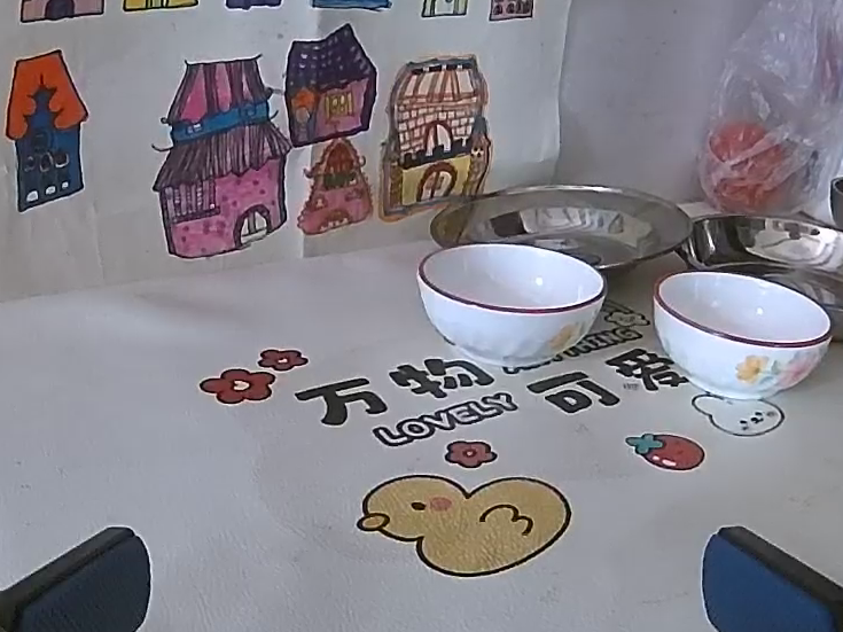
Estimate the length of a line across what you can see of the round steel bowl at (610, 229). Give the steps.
Physical size ≈ 14.7 cm
Edges: (455, 205), (682, 243)
Apparent size = √((682 − 455)² + (243 − 205)²) = 230 px
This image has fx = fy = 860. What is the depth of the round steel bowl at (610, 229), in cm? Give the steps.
Distance from the camera = focal length × physical size / apparent size = 860 × 14.7 / 230 = 55.0 cm
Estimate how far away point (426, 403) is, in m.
0.361
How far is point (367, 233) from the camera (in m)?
0.530
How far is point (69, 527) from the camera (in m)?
0.269
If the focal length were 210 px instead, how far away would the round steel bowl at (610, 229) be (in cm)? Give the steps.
Distance from the camera = focal length × physical size / apparent size = 210 × 14.7 / 230 = 13.4 cm
